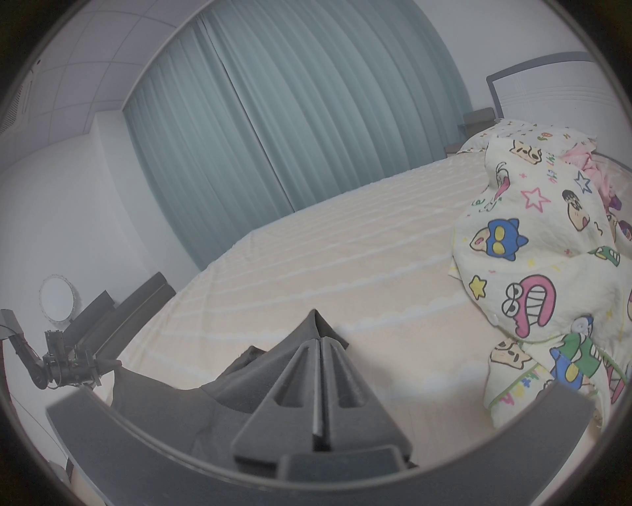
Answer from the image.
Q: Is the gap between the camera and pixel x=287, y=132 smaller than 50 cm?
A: No.
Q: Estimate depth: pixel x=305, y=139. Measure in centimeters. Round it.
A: 114
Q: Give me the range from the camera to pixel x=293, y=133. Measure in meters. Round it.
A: 1.13
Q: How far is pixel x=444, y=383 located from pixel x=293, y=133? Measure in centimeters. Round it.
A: 148
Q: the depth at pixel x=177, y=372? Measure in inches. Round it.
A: 8
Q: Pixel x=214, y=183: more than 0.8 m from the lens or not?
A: Yes.
